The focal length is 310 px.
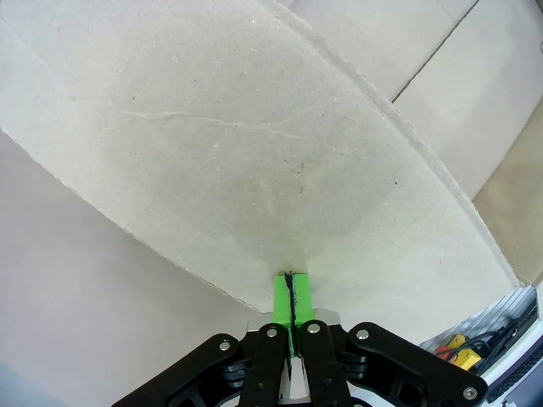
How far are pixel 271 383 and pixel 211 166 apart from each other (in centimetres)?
8.1

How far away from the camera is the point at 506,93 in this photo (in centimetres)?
20.0

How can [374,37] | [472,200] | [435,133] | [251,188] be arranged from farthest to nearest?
1. [472,200]
2. [435,133]
3. [374,37]
4. [251,188]

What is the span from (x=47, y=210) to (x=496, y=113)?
37.9 cm

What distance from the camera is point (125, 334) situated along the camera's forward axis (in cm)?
24.7

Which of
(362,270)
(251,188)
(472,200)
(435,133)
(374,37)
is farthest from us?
(472,200)

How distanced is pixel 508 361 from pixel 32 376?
978 mm

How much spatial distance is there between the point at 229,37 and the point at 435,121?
7.09 inches

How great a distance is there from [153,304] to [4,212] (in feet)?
0.510

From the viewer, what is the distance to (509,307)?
545 mm

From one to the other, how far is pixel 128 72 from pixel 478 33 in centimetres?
25.4

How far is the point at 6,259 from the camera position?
205mm

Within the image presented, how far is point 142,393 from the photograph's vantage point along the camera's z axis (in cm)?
7.5

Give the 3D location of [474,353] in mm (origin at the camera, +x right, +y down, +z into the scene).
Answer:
(418, 297, 478)

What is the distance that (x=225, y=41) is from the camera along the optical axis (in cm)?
8.9

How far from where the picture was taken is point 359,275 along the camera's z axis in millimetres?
146

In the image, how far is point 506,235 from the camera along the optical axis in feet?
0.623

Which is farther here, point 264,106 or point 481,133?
point 481,133

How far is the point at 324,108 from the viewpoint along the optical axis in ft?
0.334

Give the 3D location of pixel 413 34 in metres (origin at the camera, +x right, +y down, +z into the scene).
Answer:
(0.102, -0.124, 0.178)

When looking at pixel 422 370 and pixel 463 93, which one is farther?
pixel 463 93

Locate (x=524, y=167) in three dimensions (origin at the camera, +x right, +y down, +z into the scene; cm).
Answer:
(22.1, -3.5, 20.0)

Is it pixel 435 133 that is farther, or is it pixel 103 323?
pixel 103 323
